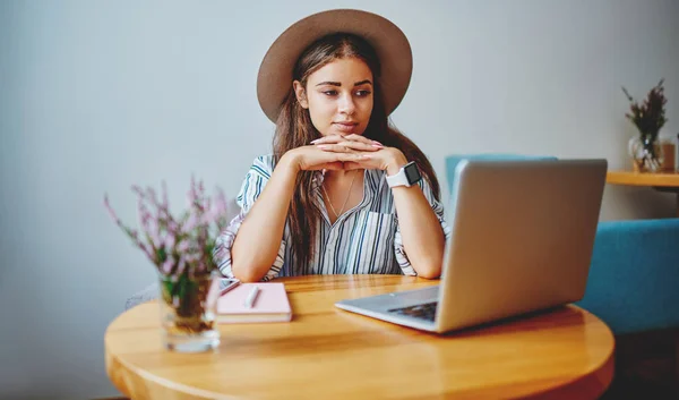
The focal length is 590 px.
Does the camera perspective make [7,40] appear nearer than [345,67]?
No

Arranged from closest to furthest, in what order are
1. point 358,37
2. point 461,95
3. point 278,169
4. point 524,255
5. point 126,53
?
point 524,255 < point 278,169 < point 358,37 < point 126,53 < point 461,95

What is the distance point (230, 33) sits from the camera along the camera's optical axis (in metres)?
2.25

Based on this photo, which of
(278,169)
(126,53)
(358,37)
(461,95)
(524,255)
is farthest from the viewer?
(461,95)

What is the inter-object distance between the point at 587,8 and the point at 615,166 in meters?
0.83

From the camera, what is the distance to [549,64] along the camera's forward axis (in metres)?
2.95

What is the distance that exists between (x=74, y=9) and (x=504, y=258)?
1.82 m

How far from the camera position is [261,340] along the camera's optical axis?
83cm

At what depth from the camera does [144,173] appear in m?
2.16

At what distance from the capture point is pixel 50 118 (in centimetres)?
202

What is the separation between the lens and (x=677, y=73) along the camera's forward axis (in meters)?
3.28

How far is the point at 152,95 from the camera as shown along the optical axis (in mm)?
2148

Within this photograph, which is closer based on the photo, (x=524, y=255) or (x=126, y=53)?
(x=524, y=255)

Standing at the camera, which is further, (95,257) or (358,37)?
(95,257)

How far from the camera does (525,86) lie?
9.48 feet

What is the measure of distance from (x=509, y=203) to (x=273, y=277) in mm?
794

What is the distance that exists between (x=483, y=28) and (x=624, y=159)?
3.60ft

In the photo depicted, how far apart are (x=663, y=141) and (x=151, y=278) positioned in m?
2.53

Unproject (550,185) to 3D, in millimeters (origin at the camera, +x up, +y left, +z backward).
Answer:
(20, -288, -808)

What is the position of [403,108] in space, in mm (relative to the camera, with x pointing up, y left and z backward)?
(400, -279, -2586)

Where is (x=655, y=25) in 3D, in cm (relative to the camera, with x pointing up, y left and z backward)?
(94, -171, -321)

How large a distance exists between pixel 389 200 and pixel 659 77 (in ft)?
7.61

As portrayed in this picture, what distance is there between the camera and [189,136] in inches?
87.2
